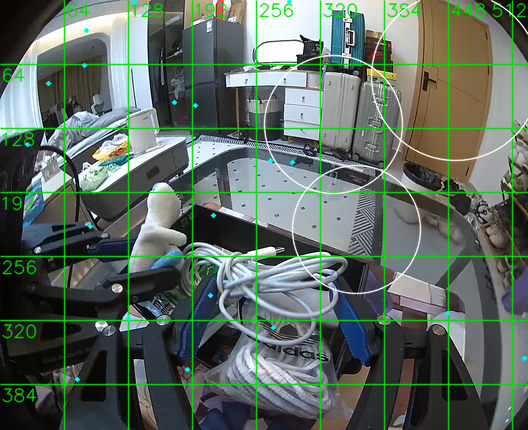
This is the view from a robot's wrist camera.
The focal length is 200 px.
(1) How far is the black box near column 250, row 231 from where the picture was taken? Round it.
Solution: 19 centimeters
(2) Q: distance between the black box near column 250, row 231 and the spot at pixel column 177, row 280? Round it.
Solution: 9 centimeters
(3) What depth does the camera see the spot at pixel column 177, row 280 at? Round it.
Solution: 12 centimeters
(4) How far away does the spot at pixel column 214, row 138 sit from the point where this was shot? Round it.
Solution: 202 centimeters
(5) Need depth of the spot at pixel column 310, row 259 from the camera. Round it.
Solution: 11 centimeters
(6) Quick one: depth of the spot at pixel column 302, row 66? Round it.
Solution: 133 centimeters
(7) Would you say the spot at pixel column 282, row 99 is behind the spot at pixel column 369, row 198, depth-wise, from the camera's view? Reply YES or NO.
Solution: YES
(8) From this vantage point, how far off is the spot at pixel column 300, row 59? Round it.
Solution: 128 centimeters
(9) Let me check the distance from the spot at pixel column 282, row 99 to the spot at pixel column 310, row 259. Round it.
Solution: 209 centimeters
